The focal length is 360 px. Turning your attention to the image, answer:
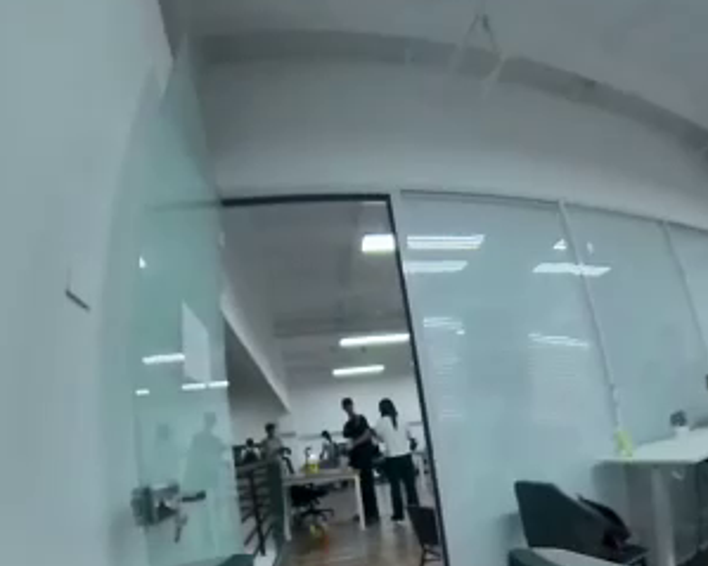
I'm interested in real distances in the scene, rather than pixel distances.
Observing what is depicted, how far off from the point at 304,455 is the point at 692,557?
12.163 ft

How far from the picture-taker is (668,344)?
1.854 m

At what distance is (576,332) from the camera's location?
1790 millimetres

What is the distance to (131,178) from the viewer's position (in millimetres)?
970

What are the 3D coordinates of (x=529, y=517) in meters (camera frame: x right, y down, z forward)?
(0.756, 0.966, 1.193)

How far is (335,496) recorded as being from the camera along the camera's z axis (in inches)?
163.99

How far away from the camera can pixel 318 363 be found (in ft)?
13.691

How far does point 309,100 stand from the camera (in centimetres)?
221.7

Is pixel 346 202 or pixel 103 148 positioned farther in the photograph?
pixel 346 202

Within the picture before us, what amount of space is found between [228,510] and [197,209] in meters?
1.135

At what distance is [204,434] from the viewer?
1.038 meters

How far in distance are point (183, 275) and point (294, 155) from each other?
1157 millimetres

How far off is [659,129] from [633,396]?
2834 mm

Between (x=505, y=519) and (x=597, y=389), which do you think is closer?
(x=505, y=519)

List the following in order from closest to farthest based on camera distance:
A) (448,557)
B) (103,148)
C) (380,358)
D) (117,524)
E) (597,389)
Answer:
(117,524)
(103,148)
(448,557)
(597,389)
(380,358)

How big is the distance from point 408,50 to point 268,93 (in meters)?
0.969

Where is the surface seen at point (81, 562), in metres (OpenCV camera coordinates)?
(-0.504, 0.454, 0.422)

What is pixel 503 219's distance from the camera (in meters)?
2.054

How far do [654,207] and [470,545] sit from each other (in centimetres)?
280.0

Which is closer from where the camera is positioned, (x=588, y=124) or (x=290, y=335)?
(x=588, y=124)

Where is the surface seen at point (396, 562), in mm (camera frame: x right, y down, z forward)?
(342, 2323, 2383)

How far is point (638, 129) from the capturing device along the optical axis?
9.024 feet

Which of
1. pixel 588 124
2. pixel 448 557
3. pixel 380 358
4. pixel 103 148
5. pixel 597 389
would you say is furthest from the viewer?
pixel 380 358
